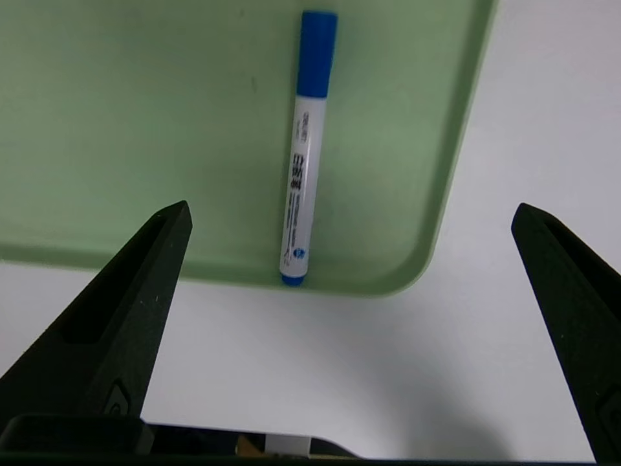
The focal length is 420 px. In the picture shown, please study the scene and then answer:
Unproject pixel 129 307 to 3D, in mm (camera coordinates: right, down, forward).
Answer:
(-37, 15, 85)

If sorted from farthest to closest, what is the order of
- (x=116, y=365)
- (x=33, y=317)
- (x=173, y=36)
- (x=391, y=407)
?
(x=391, y=407)
(x=33, y=317)
(x=173, y=36)
(x=116, y=365)

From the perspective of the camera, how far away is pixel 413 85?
0.722 ft

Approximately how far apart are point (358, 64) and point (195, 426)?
0.274 metres

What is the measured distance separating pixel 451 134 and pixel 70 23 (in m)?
0.203

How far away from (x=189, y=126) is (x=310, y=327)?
0.146 m

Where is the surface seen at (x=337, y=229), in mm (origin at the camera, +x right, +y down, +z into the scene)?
(16, -2, 252)

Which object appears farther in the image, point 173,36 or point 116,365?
point 173,36

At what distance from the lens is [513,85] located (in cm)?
22.3

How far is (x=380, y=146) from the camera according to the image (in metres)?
0.232

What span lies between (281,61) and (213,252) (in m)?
0.116

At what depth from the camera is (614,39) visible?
21.5 centimetres

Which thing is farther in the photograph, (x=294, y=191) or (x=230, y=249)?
(x=230, y=249)

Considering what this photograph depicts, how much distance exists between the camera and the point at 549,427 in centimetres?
31.3

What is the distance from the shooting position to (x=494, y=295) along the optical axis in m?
0.271

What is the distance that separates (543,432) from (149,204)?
326 millimetres

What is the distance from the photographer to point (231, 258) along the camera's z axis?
260mm

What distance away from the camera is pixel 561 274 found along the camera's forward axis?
9.9cm

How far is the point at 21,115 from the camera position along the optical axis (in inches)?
8.86

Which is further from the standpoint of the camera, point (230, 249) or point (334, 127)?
point (230, 249)

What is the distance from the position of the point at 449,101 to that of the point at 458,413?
0.224 metres

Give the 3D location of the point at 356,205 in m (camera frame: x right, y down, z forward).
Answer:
(0.027, -0.016, 0.246)

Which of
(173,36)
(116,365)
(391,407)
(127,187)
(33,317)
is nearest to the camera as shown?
(116,365)
